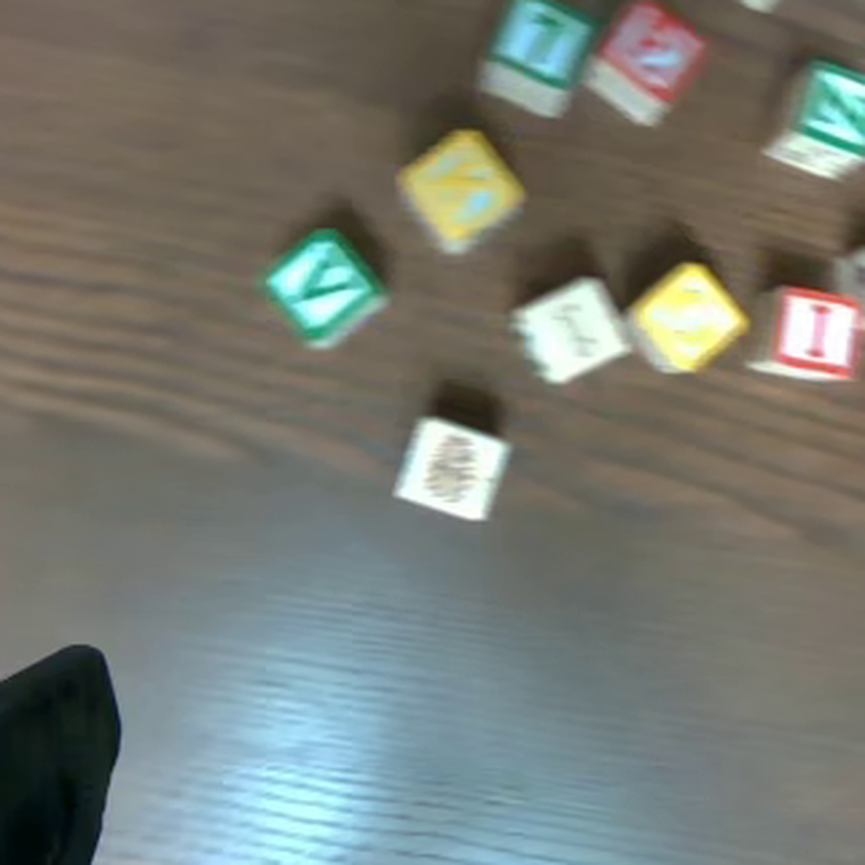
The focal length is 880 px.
1. Is the pale block at <455, 458> to the gripper's left or to its right? Reply in plain English.
From what I can see, left.
2. Would the gripper still be short of the pale block at <455, 458> after advancing 10 cm in the direction it points?
yes
